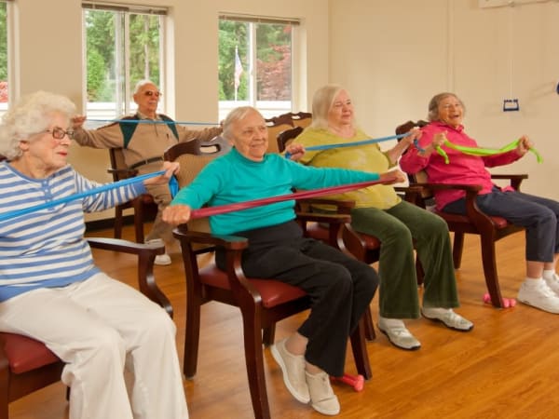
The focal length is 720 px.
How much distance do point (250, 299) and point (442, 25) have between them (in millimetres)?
4837

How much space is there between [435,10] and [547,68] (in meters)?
1.21

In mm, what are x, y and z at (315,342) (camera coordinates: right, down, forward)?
(122, 453, 2441)

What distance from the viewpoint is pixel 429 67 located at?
662 centimetres

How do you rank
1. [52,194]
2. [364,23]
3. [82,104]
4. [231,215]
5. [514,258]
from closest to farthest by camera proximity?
[52,194] < [231,215] < [514,258] < [82,104] < [364,23]

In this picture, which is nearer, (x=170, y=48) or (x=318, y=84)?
(x=170, y=48)

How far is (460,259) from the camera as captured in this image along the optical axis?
14.4 feet

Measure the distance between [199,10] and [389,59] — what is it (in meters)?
1.91

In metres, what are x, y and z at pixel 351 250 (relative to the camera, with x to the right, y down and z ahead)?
(0.32, 0.18, 3.15)

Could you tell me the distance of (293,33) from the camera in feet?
23.4

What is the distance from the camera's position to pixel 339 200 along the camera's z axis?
10.3 ft

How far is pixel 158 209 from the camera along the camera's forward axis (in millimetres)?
4848

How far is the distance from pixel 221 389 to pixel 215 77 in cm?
423

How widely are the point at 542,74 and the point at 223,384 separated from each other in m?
4.35

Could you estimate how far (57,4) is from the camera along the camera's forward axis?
5.45 m

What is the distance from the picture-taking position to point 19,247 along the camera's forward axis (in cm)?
210

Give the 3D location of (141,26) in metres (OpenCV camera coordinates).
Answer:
(-1.18, -1.56, 6.10)

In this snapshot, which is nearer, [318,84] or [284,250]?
[284,250]

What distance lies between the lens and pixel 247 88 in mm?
6977

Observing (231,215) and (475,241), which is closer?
(231,215)

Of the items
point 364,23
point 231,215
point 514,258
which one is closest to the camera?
point 231,215

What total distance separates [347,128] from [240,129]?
885 millimetres

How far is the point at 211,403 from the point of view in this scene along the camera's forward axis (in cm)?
255
